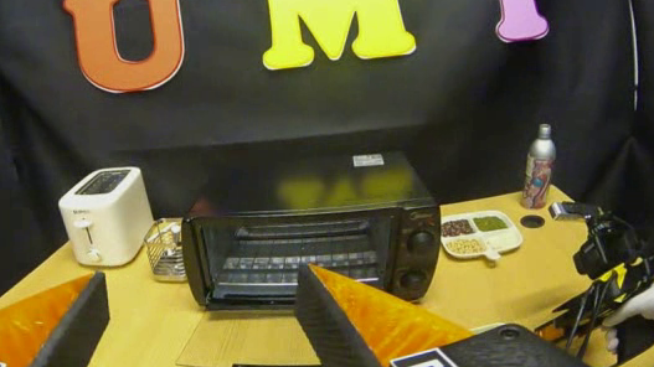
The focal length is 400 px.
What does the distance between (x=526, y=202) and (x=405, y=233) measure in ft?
1.355

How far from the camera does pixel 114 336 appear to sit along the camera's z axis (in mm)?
471

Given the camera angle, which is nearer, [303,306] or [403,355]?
[403,355]

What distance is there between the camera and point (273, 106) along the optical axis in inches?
31.74

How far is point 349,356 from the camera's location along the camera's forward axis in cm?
10.6

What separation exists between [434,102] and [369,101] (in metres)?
0.148

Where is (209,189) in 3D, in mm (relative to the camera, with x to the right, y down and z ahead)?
(-170, 11, 561)

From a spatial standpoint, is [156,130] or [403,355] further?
[156,130]

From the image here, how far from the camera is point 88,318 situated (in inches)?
4.46

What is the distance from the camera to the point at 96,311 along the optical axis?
0.399 ft

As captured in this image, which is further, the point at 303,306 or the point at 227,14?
the point at 227,14

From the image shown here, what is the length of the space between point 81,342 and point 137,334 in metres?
0.461

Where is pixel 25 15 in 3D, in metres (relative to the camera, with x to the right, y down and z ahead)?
(-0.662, -0.416, 0.620)

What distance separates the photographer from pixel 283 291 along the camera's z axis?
0.537 metres

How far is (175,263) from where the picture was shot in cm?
62.1

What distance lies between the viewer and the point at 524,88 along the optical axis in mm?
835

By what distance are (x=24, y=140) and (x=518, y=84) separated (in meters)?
1.204
